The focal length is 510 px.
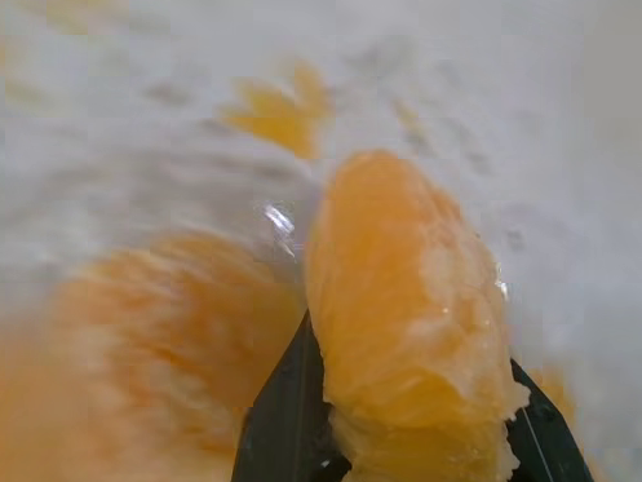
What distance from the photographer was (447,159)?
0.120 metres

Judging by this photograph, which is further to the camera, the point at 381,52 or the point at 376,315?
the point at 381,52

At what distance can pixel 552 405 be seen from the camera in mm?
67

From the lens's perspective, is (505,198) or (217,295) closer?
(217,295)

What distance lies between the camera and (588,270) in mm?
120

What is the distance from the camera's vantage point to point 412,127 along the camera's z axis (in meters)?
0.119

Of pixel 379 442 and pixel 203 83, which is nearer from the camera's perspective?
pixel 379 442

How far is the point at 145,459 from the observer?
0.090 m

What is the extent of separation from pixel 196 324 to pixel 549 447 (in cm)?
6.4

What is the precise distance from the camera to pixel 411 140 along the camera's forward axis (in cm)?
11.9

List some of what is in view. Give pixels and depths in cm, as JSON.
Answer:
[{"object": "orange segment", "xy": [407, 377], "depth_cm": 5.6}]

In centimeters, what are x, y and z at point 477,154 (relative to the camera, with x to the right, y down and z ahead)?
(3.7, -2.1, 12.0)

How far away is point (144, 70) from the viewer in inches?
4.39

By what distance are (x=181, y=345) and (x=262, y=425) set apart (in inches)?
1.40

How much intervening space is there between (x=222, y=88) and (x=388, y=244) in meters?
0.067

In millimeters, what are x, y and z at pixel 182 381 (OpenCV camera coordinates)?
(-25, 26, 92)

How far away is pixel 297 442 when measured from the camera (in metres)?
0.060
